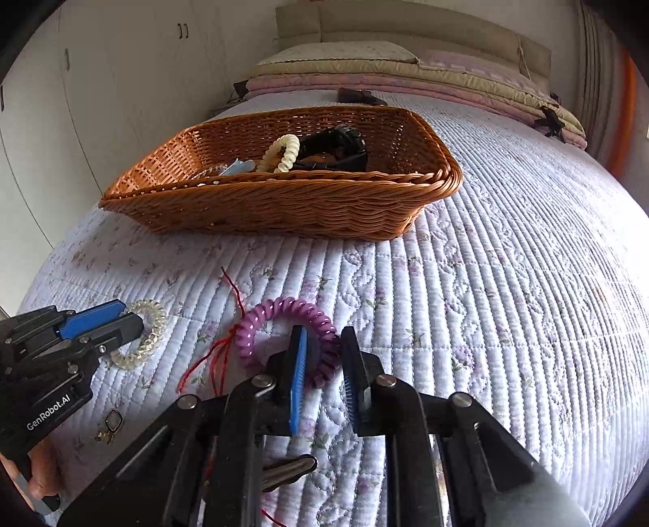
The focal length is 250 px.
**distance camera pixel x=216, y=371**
11.5 cm

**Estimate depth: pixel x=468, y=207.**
19.9 cm

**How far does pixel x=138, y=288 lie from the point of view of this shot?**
15.7 cm

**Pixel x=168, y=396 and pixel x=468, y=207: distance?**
27.0 cm

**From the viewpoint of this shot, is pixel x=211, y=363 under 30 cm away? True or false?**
true

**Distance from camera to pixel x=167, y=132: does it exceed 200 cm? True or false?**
false

